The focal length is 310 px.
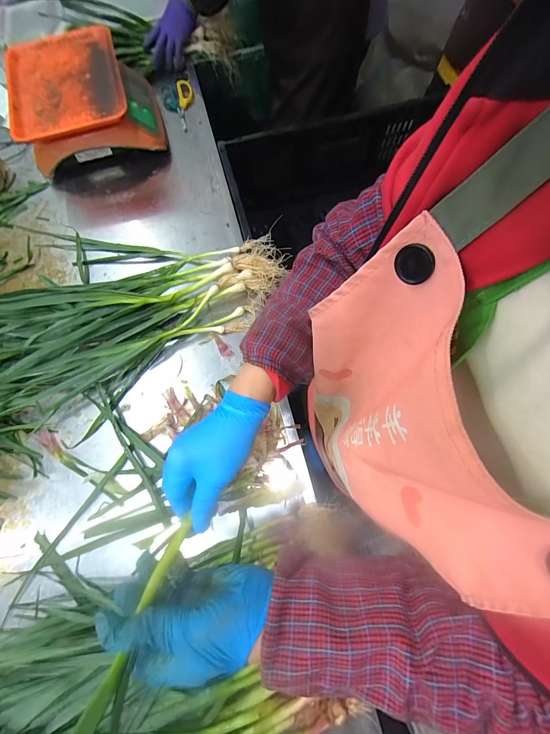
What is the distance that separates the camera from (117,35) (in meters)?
0.578

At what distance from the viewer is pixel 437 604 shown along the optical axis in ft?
0.812

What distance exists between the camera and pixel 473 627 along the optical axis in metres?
0.230

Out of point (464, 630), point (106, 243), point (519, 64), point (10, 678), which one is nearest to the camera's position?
point (519, 64)

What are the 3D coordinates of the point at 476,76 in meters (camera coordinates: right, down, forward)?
(0.089, -0.129, 0.136)

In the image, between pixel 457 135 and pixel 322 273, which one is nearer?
pixel 457 135

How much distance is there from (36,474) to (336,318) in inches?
22.23

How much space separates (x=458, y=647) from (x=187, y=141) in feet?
2.887

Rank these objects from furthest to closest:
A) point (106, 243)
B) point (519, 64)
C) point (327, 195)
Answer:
point (327, 195) > point (106, 243) > point (519, 64)

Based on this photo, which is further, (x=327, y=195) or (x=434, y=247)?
(x=327, y=195)

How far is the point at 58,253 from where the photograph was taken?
619 mm

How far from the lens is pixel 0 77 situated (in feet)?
2.298

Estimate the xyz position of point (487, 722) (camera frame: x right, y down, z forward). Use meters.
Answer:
(0.151, 0.252, 0.218)

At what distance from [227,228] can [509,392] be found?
582mm

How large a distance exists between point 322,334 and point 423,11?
1043 millimetres

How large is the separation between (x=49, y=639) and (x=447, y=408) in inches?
24.28

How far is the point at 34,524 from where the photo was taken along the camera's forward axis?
494 mm

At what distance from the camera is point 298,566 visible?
27.0 centimetres

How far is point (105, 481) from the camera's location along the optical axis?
508 millimetres

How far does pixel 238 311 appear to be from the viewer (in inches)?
22.50

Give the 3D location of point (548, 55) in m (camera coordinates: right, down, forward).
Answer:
(0.113, -0.128, 0.127)

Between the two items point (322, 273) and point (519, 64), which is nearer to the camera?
point (519, 64)

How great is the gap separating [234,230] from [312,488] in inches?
19.77
